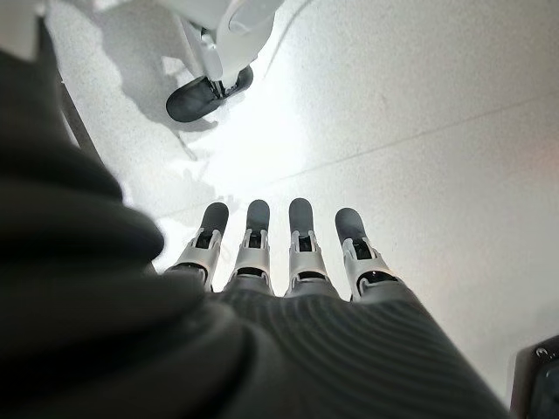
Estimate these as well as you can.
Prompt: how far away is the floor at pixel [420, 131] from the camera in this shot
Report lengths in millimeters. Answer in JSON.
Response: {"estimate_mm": 621}

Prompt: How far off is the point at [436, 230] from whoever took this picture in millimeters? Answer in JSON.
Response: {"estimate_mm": 682}

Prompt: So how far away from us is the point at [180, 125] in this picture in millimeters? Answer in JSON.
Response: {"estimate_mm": 548}

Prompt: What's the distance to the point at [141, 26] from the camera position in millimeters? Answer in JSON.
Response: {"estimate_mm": 505}

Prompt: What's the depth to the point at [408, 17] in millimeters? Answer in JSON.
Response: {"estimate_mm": 564}

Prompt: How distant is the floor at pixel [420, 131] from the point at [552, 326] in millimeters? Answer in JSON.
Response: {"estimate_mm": 728}

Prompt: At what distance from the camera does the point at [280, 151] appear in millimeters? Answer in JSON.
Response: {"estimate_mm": 587}

